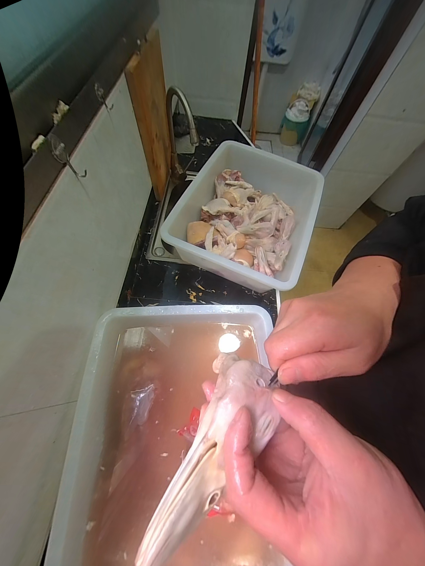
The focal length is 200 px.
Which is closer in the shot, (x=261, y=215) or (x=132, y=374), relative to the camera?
(x=132, y=374)

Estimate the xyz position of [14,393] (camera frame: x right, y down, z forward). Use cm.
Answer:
(-24.2, 13.5, 24.1)

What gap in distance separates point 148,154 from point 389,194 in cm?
142.2

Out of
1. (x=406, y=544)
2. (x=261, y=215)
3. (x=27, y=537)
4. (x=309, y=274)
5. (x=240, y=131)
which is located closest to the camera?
(x=406, y=544)

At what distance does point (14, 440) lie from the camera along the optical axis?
24.7cm

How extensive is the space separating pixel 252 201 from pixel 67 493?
86.6 centimetres

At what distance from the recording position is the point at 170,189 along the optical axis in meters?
0.81

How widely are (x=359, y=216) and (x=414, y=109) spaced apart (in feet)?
2.81

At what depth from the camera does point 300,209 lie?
0.71 metres

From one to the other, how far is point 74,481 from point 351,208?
5.865 feet

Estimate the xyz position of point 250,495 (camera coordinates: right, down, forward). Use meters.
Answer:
(0.021, 0.117, 0.108)

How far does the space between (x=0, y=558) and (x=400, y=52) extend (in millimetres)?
1362

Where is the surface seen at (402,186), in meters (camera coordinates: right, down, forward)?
(1.098, -0.560, 1.135)

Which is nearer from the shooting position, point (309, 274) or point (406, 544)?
point (406, 544)

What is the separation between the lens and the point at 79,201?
0.33 m

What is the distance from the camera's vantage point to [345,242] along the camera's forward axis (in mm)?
1546

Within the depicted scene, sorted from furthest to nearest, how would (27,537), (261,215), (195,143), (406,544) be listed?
(261,215) → (195,143) → (27,537) → (406,544)

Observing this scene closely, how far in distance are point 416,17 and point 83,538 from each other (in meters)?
1.34

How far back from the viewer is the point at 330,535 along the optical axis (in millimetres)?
101

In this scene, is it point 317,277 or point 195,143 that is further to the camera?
point 317,277

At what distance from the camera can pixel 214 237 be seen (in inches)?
24.63

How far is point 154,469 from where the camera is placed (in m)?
0.37

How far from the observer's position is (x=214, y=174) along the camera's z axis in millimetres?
693
